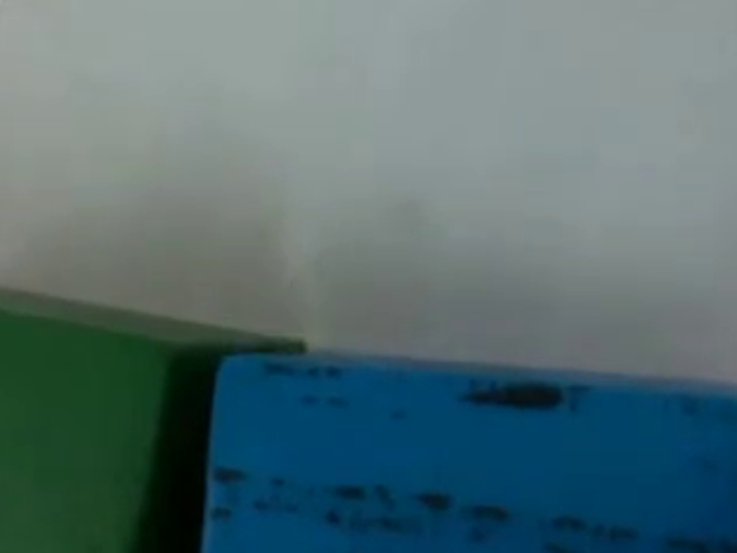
**Estimate the camera's range to the point at [246, 5]. Answer in a sentence.**
The point at [246, 5] has a depth from the camera of 19cm.

**Depth estimate for the point at [650, 8], please. Answer in a sentence.**
From where the picture was taken, the point at [650, 8] is about 18cm away.

**Where along the depth axis is the point at [700, 220], counting from the camera? Answer in a sentence.**
From the lens, the point at [700, 220] is about 18cm away.

**How far off is the point at [650, 8] from the point at [121, 440]? Answer in a sentence.**
The vector from the point at [121, 440] to the point at [650, 8] has a length of 9cm.

**How far apart are the point at [700, 220] and the point at [246, 5] in real space, point to point? Answer in a sentence.**
The real-world distance between the point at [700, 220] and the point at [246, 5] is approximately 7cm.

**Distance of the point at [294, 395] relative to the point at [5, 376]? Answer in a sentence.**
The point at [5, 376] and the point at [294, 395] are 3cm apart.

**How far off is the point at [100, 495] from whoever took this picture? Answer in a sentence.**
The range from the camera to the point at [100, 495] is 14cm.

